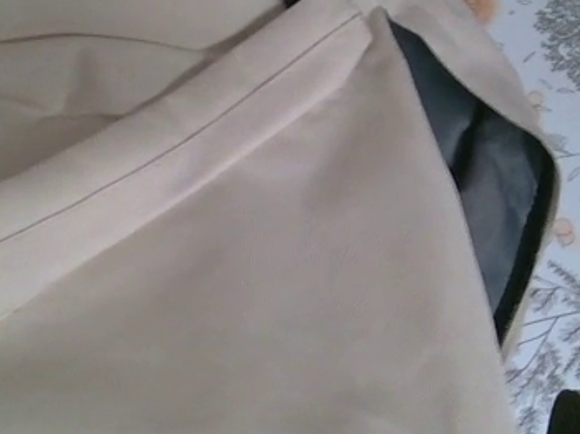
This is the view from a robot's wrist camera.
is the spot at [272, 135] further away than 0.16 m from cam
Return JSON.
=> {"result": true}
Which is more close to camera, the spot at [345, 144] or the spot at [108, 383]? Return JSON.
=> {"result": "spot at [108, 383]"}
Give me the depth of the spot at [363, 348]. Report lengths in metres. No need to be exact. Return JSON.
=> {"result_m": 0.24}
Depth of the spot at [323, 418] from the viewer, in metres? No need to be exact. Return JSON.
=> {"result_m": 0.23}
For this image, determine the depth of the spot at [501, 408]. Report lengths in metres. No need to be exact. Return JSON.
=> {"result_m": 0.24}
